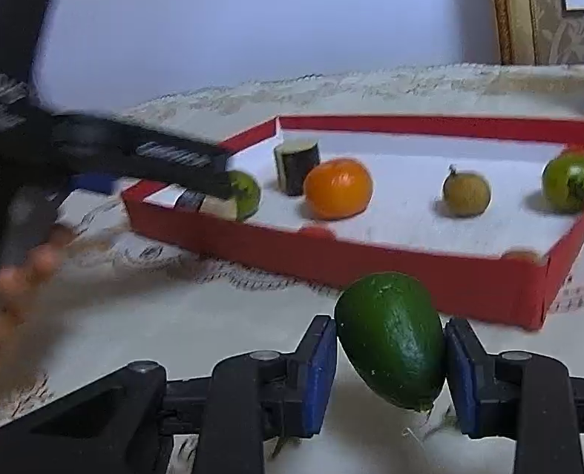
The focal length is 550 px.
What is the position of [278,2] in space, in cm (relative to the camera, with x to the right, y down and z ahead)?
(-4.1, -49.2, 110.4)

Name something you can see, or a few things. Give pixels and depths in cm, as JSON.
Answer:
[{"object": "brown longan", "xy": [466, 191], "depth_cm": 31.1}, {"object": "green avocado", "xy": [392, 336], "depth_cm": 12.9}, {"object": "red-rimmed tray", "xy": [447, 279], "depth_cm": 22.7}]

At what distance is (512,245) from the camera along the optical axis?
0.280 metres

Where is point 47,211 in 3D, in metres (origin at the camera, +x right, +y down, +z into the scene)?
(-0.113, -0.010, 0.236)

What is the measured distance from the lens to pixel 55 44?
1.341 m

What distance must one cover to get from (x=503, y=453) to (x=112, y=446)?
139mm

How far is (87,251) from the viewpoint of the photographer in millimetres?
406

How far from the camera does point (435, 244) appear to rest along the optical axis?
0.992 feet

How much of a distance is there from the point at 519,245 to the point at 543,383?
0.212 m

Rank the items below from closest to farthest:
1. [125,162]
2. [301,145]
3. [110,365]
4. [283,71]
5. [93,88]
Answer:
[125,162] < [110,365] < [301,145] < [283,71] < [93,88]

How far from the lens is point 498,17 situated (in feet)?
2.870

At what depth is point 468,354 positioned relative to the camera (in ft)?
0.351

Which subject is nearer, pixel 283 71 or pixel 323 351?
pixel 323 351

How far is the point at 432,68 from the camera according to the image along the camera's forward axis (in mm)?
744

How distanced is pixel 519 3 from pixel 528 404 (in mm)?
956

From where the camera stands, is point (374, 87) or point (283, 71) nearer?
point (374, 87)

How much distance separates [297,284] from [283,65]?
0.950 m

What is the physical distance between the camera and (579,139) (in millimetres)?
338
